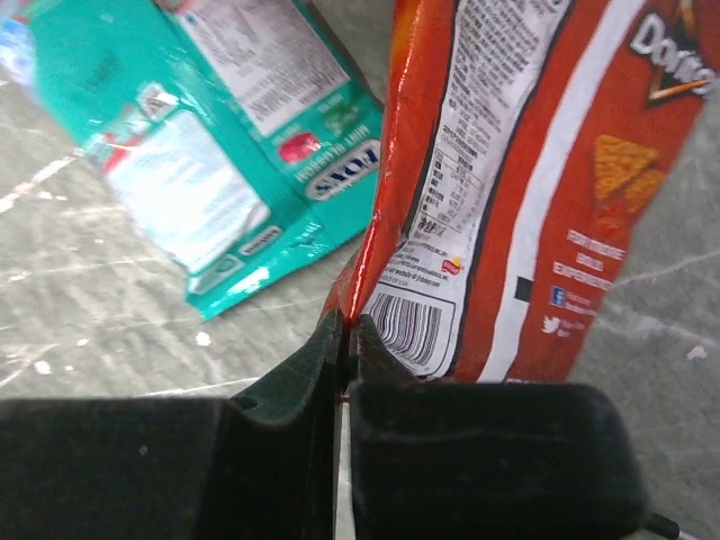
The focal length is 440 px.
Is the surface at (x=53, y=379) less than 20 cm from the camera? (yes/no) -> No
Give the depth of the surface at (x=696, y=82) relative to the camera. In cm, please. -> 20.1 cm
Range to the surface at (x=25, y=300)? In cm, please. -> 24.1 cm
